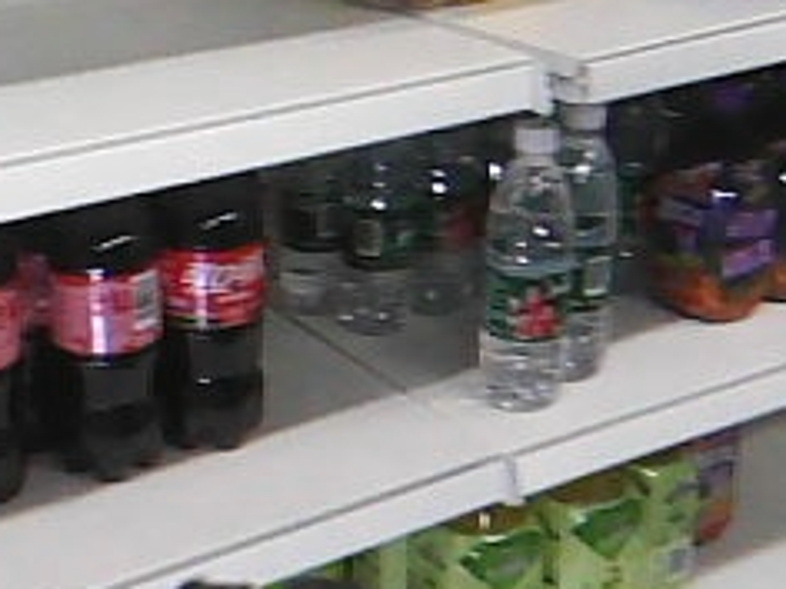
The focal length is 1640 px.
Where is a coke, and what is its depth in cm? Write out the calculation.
Location: (211, 377)
Edges: (164, 311), (261, 311)
Size in pixels = 261 - 164 = 97 px
Actual size ≈ 6.9 cm
Depth = focal length × actual size / size in pixels = 1640 × 6.9 / 97 = 116.7 cm
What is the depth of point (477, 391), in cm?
128.8
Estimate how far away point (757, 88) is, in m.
1.41
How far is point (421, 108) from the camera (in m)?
1.05
